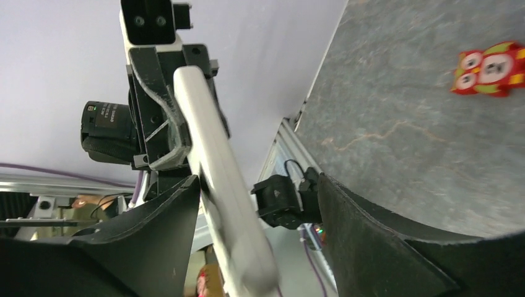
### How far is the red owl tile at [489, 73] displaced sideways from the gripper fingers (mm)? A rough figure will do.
right: 248 mm

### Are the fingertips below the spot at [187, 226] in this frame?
no

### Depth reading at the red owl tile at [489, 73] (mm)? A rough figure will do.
286 mm

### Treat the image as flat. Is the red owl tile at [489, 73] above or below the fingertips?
above

